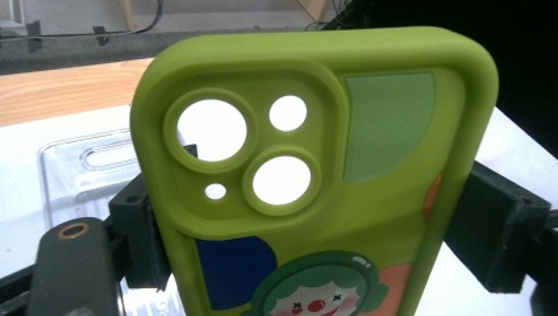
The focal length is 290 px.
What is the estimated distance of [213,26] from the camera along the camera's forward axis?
1.505m

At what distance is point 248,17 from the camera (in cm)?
162.7

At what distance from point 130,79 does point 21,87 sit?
0.375ft

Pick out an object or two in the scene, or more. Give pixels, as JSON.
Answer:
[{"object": "clear case", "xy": [79, 171]}]

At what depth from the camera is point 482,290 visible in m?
0.315

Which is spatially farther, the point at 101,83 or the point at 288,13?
the point at 288,13

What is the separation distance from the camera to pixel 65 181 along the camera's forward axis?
0.879 feet

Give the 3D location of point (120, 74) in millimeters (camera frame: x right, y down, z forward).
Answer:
(-209, -110, 373)

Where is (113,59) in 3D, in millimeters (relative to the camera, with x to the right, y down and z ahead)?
(-707, -420, 1212)

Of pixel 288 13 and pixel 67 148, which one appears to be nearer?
pixel 67 148

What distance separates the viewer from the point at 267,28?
5.331 ft

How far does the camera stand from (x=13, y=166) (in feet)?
0.878

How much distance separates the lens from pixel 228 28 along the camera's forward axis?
153.1 cm

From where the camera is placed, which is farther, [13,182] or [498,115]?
[498,115]

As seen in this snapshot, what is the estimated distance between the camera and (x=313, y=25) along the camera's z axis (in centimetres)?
175.0

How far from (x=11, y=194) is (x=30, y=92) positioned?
0.450 feet

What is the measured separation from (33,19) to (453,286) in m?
1.704

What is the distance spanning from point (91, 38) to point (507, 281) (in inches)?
62.02
